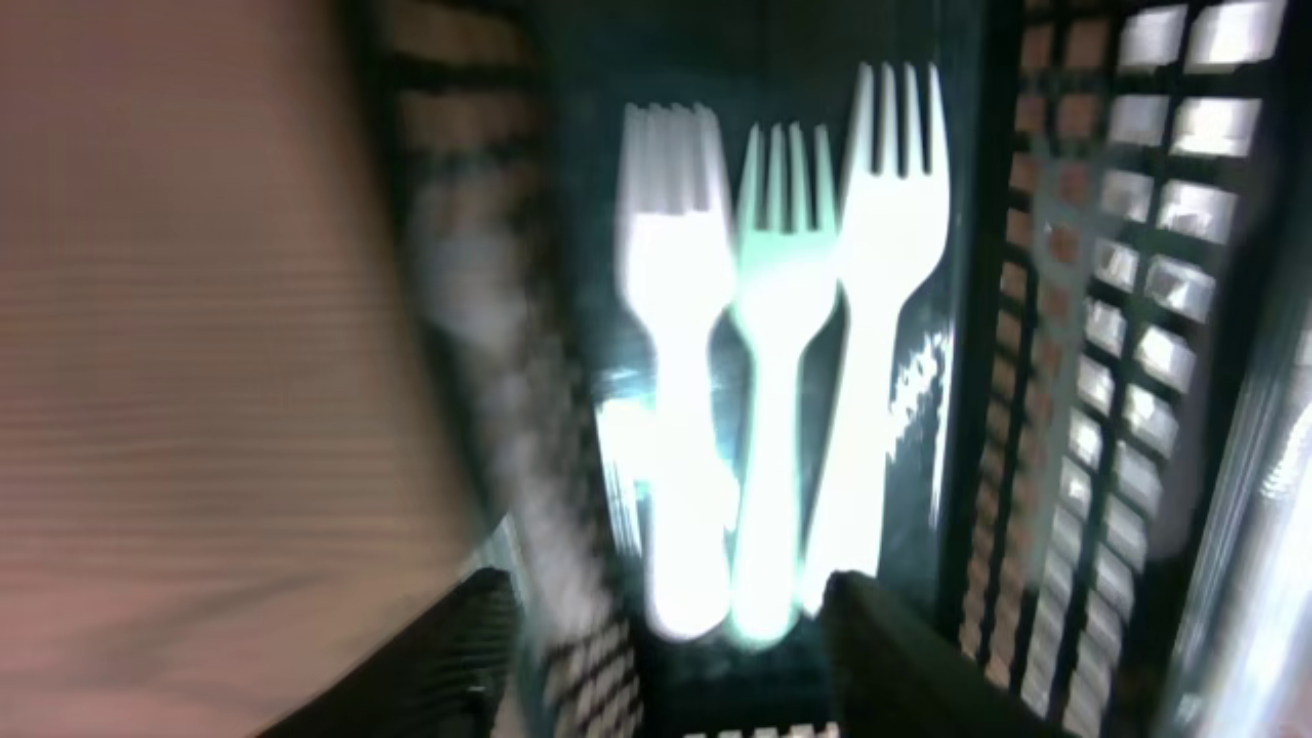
- From this photo, how wide is the white handle @ (763, 618)?
- 1.7 centimeters
- Compare the white fork @ (677, 249) with the white handle @ (763, 618): which one is closer to the camera?
1. the white handle
2. the white fork
- 2. the white fork
